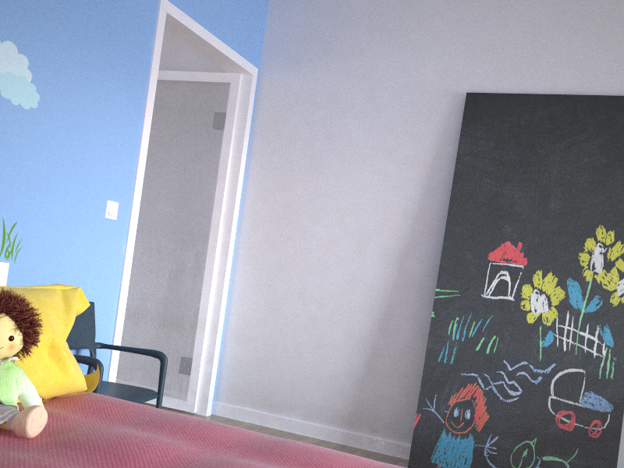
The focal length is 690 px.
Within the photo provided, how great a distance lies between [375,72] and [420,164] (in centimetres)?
61

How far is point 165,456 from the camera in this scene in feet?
4.86

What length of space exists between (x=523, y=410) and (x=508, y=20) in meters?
2.05

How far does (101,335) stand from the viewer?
314 cm

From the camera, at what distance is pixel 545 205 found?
3510mm

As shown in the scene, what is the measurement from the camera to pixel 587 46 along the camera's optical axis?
3.62 m

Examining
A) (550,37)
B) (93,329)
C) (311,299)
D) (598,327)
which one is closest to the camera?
(93,329)

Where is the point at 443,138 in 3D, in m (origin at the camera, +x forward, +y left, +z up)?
(3.84, -0.72, 0.52)

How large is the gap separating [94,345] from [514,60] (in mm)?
2578

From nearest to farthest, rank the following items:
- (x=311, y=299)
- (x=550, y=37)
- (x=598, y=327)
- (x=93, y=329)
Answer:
(x=93, y=329) → (x=598, y=327) → (x=550, y=37) → (x=311, y=299)

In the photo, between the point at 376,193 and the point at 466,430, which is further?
the point at 376,193

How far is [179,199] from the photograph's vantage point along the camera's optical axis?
14.0ft

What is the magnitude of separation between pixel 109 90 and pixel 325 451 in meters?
2.00

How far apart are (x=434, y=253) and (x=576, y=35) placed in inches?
52.5

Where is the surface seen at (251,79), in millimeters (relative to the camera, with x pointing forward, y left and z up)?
(4224, 365, 929)

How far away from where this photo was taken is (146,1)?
324 centimetres

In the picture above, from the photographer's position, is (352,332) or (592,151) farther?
(352,332)

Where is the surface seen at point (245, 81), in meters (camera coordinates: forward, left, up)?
(4.24, 0.40, 0.92)

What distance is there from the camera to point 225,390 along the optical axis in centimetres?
416

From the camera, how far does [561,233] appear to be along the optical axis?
11.3 ft

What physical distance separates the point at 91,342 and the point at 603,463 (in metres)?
2.39

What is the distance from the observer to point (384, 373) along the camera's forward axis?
3.81m

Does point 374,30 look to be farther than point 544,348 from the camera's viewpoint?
Yes
